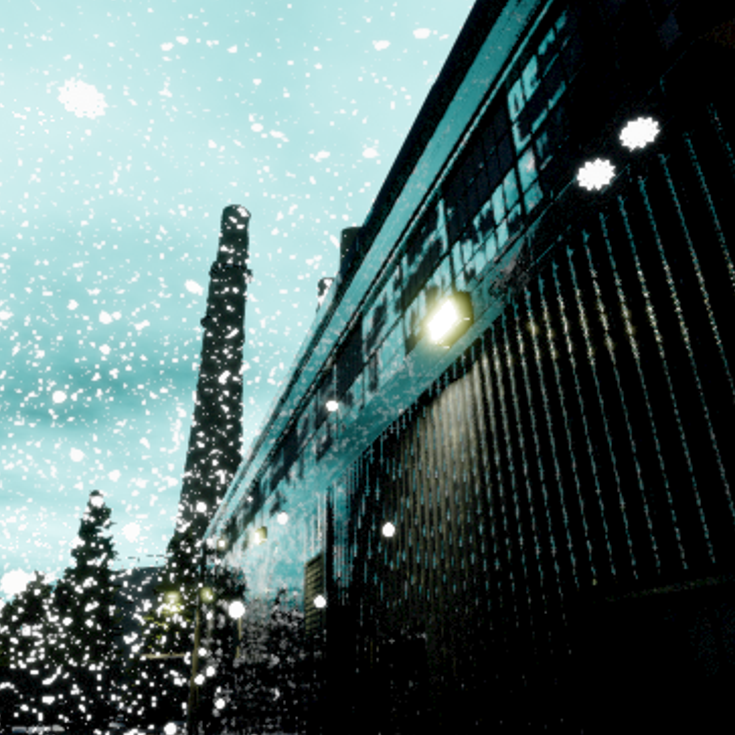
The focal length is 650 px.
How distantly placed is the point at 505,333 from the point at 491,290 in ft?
1.44

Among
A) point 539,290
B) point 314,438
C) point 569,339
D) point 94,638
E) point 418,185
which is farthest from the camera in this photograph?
point 94,638

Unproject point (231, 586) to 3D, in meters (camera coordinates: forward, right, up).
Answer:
(16.86, -3.50, -5.62)

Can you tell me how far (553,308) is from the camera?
4078 millimetres

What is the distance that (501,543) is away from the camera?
4383 millimetres

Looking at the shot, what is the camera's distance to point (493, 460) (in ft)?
15.1

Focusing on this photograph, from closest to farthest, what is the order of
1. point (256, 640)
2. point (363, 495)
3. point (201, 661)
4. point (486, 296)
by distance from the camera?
1. point (486, 296)
2. point (363, 495)
3. point (256, 640)
4. point (201, 661)

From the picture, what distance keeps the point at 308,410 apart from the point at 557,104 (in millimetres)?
7495

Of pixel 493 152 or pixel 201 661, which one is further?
pixel 201 661

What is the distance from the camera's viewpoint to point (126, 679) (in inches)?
2337

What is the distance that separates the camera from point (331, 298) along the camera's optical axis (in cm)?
933

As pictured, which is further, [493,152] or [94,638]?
[94,638]

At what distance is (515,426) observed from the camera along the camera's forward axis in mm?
4370

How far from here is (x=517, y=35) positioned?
4.95 meters

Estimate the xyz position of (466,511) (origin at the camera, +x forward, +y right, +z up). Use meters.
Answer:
(4.90, 0.74, -1.07)

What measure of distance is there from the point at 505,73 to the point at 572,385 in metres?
2.84

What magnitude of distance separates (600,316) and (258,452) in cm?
1240

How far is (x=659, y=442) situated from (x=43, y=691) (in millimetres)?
52440

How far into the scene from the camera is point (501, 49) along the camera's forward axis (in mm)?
5190

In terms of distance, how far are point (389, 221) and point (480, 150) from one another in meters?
1.97

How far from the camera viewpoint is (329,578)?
27.1ft

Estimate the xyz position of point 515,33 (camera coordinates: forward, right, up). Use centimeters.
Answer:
(498, 115, 260)

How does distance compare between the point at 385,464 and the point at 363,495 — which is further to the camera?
the point at 363,495
